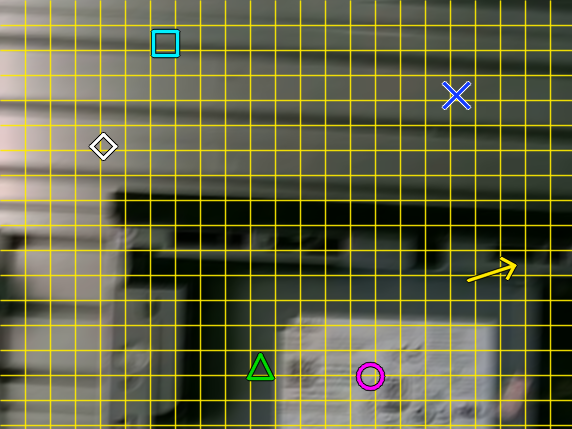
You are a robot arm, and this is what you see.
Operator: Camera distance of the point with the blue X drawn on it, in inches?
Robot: ~17.1 in
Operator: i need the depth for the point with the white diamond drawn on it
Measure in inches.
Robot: ~15.9 in
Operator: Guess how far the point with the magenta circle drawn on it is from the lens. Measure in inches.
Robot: ~9.7 in
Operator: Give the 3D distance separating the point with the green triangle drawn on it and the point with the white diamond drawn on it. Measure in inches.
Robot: ~8.3 in
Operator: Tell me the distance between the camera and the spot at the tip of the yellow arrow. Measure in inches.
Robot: ~9.8 in
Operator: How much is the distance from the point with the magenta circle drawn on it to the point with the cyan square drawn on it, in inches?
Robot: ~10.0 in
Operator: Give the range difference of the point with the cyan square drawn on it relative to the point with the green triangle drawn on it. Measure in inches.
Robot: ~6.8 in
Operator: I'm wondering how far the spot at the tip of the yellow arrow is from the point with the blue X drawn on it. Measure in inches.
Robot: ~8.0 in
